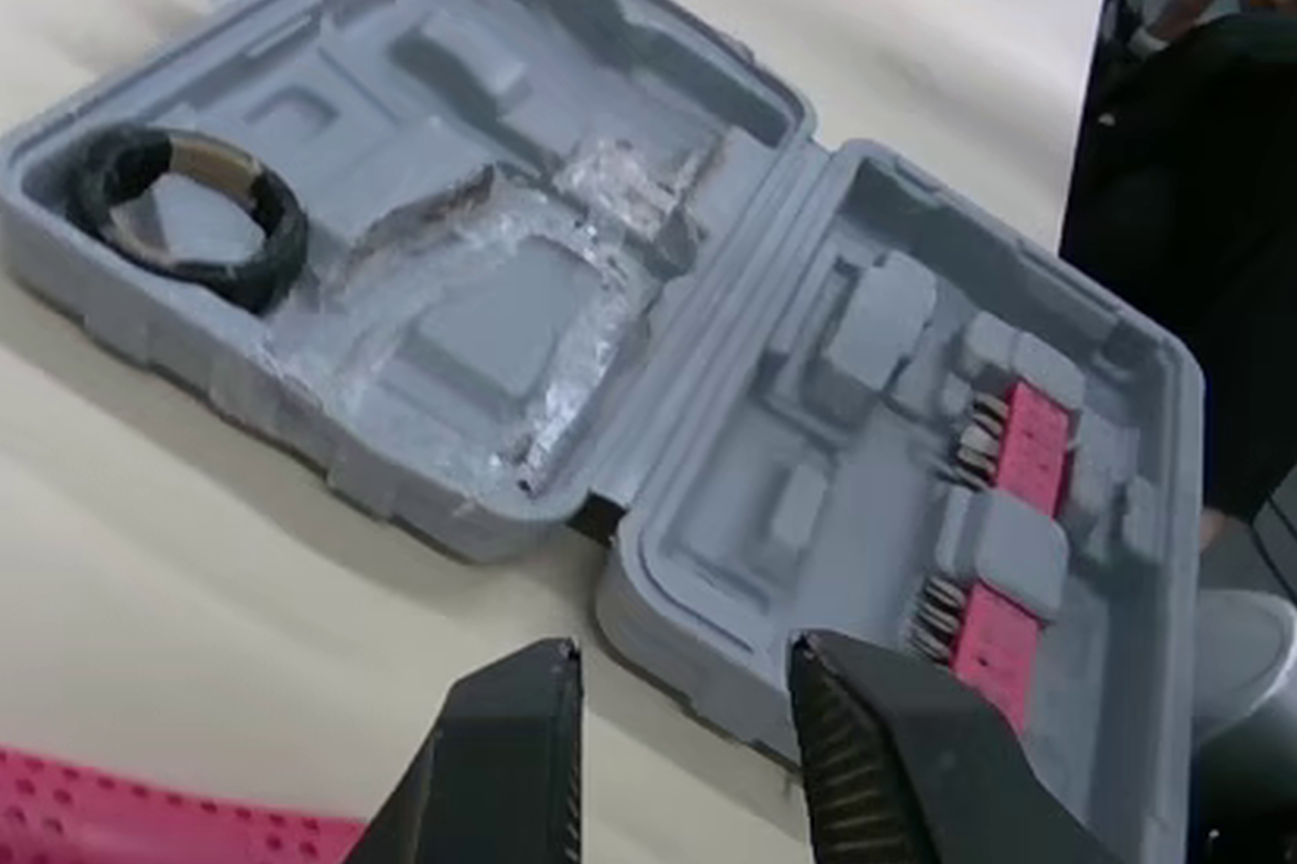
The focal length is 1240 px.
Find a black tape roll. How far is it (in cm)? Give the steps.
Position in the image: (127, 158)
Edge pixels: (76, 164), (307, 253)
Apparent size = √((307 − 76)² + (253 − 164)²) = 248 px
Actual size ≈ 4.4 cm
Depth = focal length × actual size ÷ apparent size = 1240 × 4.4 ÷ 248 = 22.0 cm
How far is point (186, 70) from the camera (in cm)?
25.2
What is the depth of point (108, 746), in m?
0.181
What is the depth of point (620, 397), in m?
0.251
